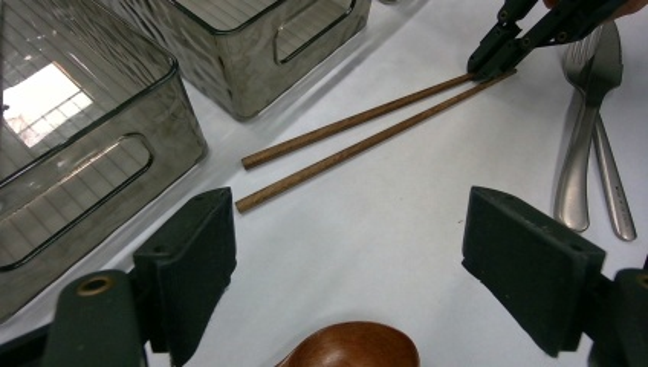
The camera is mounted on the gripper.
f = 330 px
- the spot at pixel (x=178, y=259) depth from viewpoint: 6.5 cm
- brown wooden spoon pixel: (x=352, y=347)
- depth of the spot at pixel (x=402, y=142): 23.8 cm
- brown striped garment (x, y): not in frame
